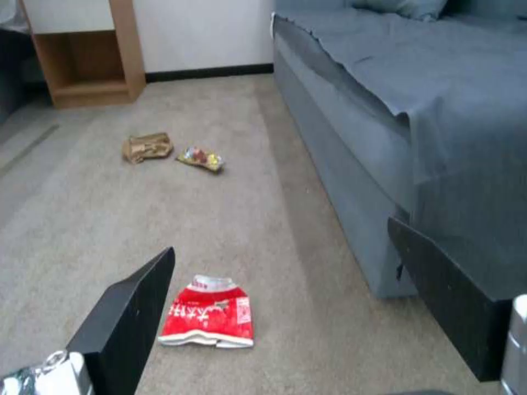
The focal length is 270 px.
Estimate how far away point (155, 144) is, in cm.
95.8
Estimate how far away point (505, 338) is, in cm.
7.4
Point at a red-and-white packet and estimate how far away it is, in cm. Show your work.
Pixel: (209, 314)
Opposite edges: (170, 309), (250, 313)
Apparent size = sqrt((250 - 170)**2 + (313 - 309)**2) = 80 px
True size ~ 15.0 cm
Distance from the camera = focal length * true size / apparent size = 270 * 15.0 / 80 = 50.6 cm
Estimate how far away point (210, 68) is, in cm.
170.5
